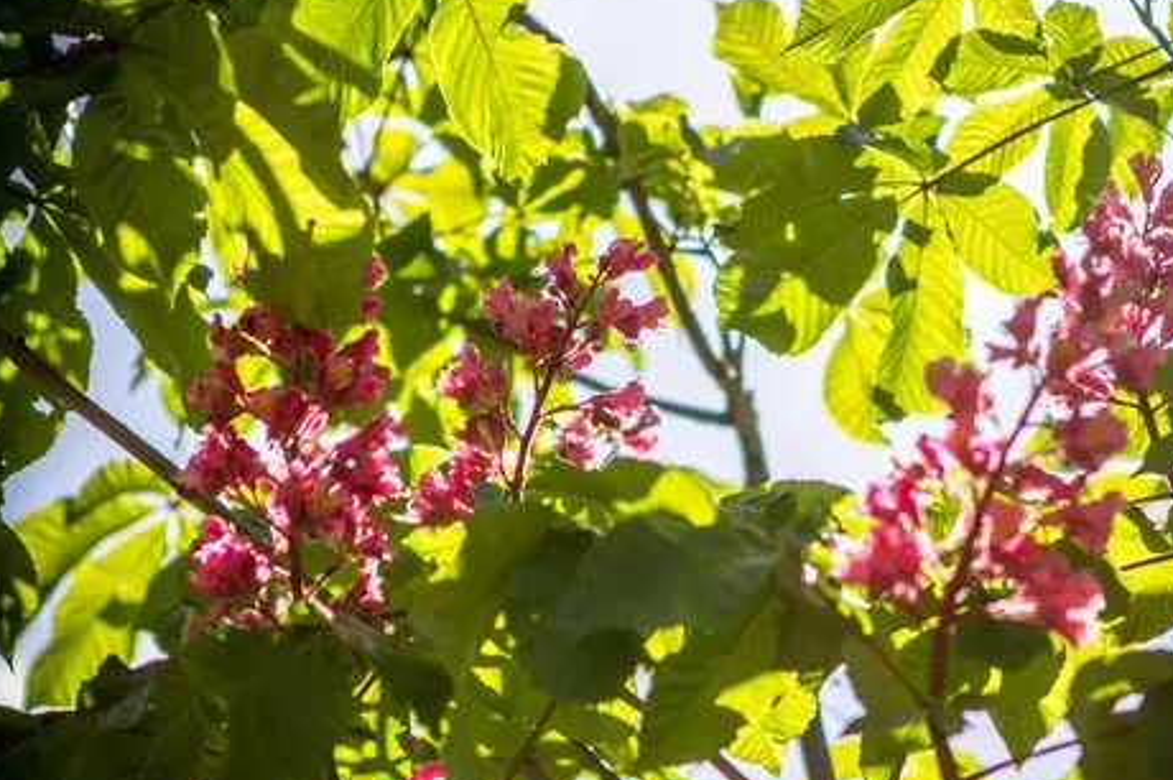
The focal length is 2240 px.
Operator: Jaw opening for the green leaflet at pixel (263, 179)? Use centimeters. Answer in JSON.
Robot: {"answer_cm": 5.7}
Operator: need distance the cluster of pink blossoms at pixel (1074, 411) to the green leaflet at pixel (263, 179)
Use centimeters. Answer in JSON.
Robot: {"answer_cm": 32.9}
